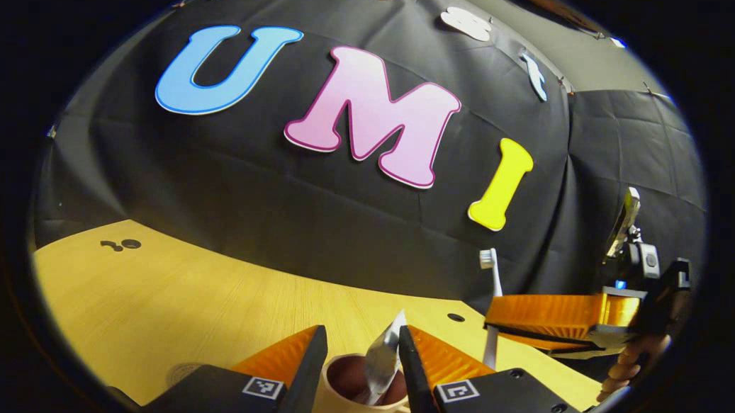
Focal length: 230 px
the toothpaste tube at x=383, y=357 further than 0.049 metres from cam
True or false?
true
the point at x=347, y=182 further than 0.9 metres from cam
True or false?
false
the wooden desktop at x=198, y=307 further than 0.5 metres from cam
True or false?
false
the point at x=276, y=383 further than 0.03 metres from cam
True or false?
true
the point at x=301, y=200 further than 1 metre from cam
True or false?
false
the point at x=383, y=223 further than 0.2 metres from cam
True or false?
true
